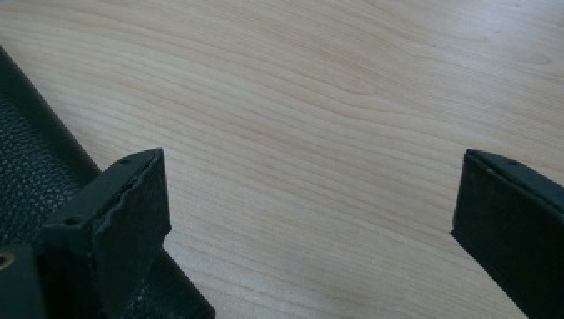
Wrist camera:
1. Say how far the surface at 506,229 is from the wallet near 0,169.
Roughly 15.4 cm
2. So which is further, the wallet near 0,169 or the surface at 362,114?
The surface at 362,114
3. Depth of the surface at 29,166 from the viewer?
Roughly 12.6 cm
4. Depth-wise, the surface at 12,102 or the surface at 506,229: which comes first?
The surface at 506,229
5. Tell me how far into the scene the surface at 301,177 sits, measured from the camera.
Roughly 16.2 cm
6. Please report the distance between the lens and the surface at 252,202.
Roughly 15.1 cm
